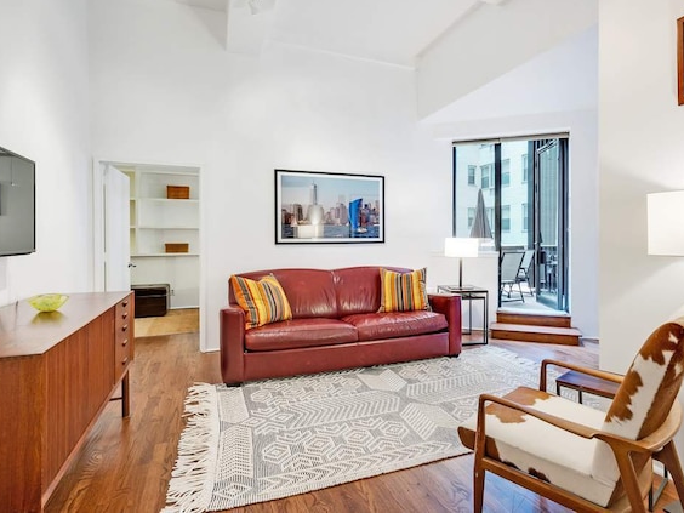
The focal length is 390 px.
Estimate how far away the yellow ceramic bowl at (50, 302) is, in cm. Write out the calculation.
Endpoints: (29, 302), (67, 299)
Physical span ≈ 19.4 cm
Span in the image = sqrt((67 - 29)^2 + (302 - 299)^2) = 38 px
Depth = focal length * physical span / span in the image = 390 * 19.4 / 38 = 199.1 cm
